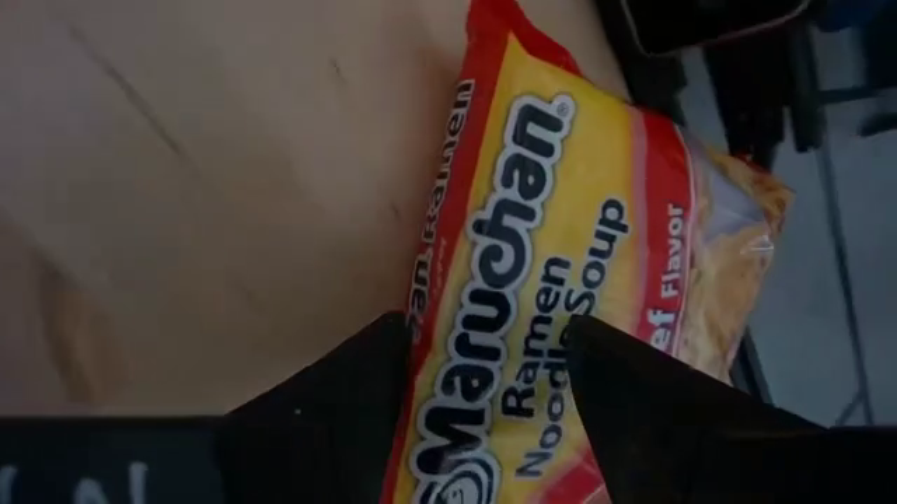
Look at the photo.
* **gripper translation to the orange-yellow Maruchan beef packet:** Right 24 mm; up 27 mm; forward 4 mm.
